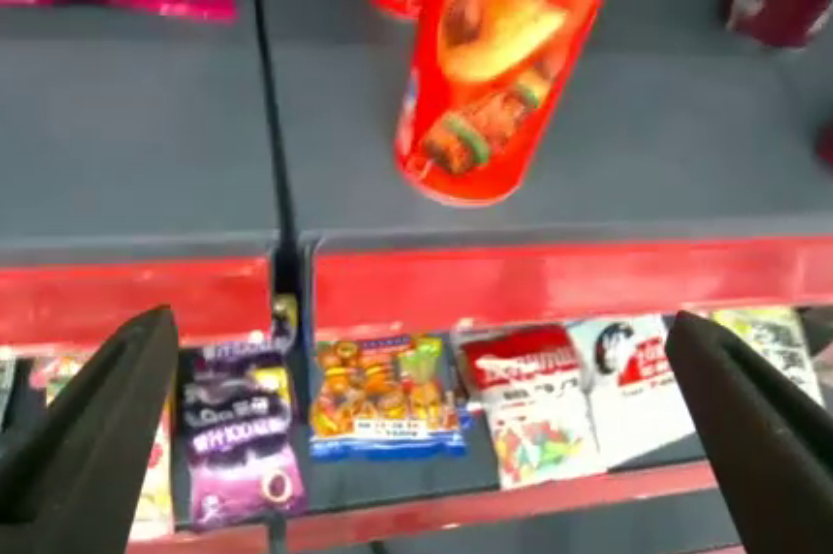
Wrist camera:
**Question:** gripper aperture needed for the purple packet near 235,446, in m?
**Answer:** roughly 0.101 m

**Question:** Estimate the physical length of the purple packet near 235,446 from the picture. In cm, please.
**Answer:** roughly 15.1 cm

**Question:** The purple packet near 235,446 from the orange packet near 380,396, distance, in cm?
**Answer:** roughly 15.6 cm

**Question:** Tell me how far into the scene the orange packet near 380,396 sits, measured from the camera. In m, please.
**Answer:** roughly 0.662 m

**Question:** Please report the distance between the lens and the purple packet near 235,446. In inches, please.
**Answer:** roughly 24.9 in

